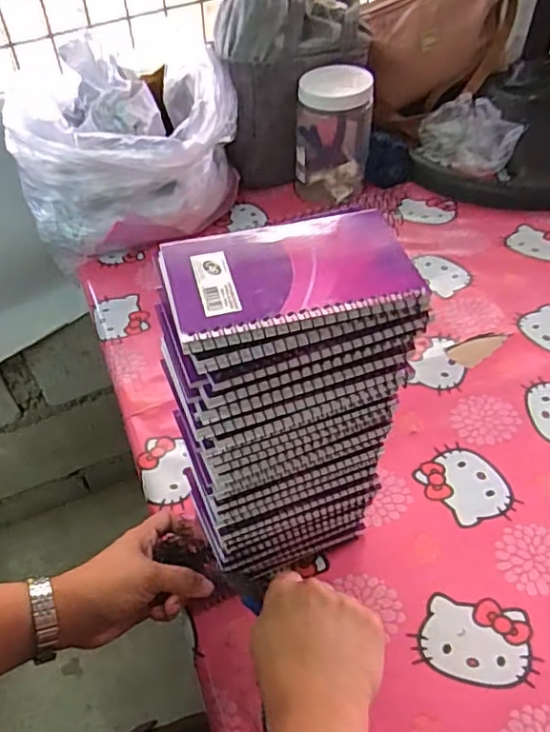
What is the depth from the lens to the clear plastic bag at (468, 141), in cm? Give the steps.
Edges: (421, 120), (513, 152)
True size parallel to the image plane: about 14.4 cm
Size in the image = sqrt((513 - 421)^2 + (152 - 120)^2) = 97 px
Focal length: about 580 px
Depth = focal length * true size / size in the image = 580 * 14.4 / 97 = 86.1 cm
